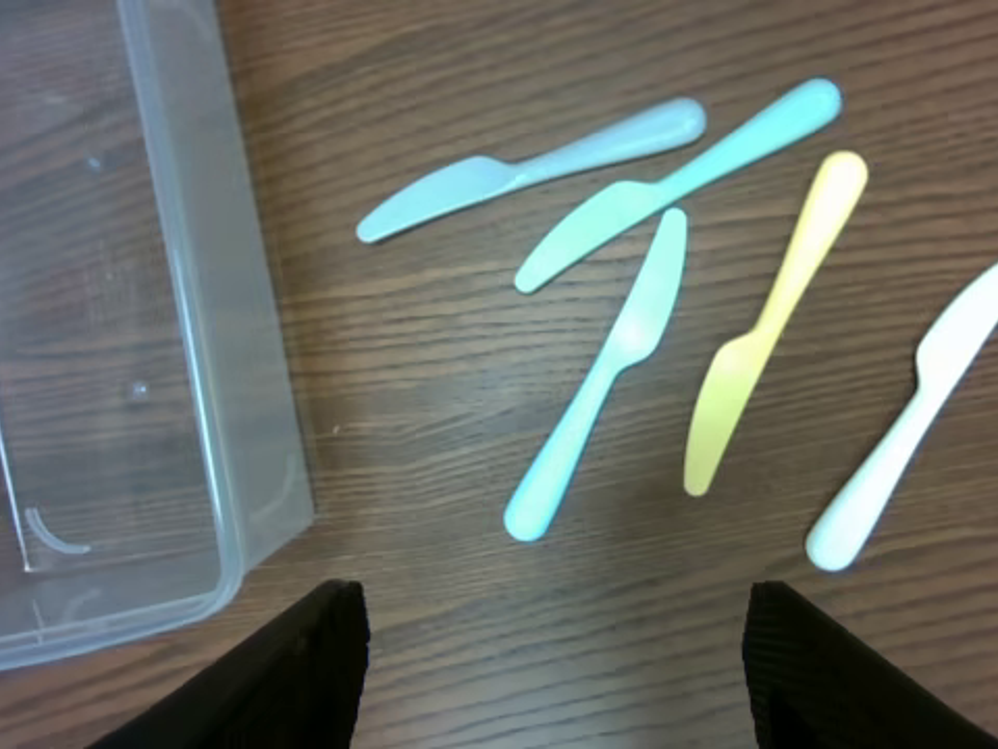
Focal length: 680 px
In a Cartesian frame with y pointing up over the image, would subtracting the y of the yellow knife at (843, 175) from the y of the white knife at (961, 329) give a positive or negative number?
Options: positive | negative

negative

A scanner reads this picture one horizontal line at a time, beginning with the bottom line. Which of the white knife at (961, 329) or the yellow knife at (843, 175) does it reach first?
Options: the white knife | the yellow knife

the white knife

If the gripper's lateral error is its position minus the white knife at (961, 329)'s, with rightward positive in the camera view, is that error negative or positive?
Options: positive | negative

negative

